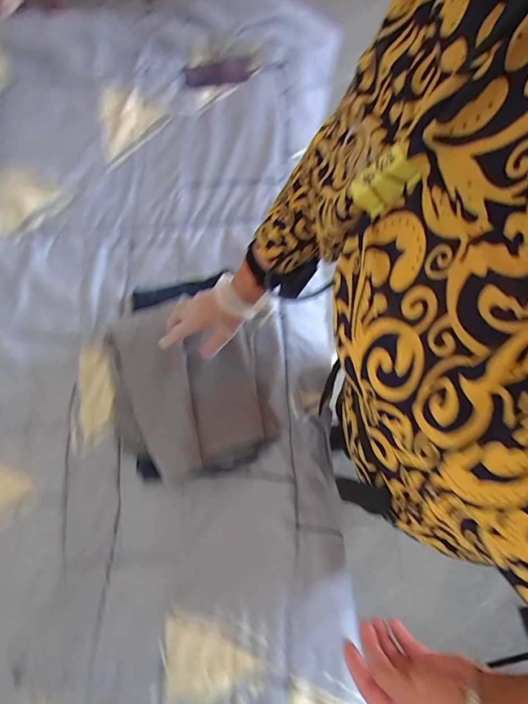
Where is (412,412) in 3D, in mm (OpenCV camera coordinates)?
(87, 35, 227)

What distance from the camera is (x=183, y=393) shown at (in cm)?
65.5

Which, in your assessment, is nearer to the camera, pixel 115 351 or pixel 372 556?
pixel 115 351

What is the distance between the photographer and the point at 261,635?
610 mm

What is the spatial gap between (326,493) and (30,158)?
91.6 centimetres

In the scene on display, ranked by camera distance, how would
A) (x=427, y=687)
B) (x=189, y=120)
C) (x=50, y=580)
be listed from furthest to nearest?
(x=189, y=120), (x=50, y=580), (x=427, y=687)

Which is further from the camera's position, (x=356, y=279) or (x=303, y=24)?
(x=303, y=24)

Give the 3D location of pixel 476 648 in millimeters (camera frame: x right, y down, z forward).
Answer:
(589, 821, 1061)

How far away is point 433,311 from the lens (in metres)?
0.210

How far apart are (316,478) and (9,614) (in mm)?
559

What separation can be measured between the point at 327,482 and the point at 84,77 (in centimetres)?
100.4

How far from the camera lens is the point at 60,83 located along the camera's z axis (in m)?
0.894

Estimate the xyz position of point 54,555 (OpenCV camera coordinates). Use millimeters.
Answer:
(-360, 350, 665)

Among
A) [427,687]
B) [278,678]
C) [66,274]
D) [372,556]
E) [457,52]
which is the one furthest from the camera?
[372,556]

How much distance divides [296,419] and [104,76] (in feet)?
2.847

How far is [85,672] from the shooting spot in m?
0.606

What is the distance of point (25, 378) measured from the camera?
73.8 centimetres

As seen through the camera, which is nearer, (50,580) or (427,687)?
(427,687)

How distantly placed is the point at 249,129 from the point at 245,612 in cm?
93.0

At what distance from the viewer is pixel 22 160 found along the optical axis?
835mm

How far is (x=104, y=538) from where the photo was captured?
0.676 metres

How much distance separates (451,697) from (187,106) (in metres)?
1.060

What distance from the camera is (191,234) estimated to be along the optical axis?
81.0 cm
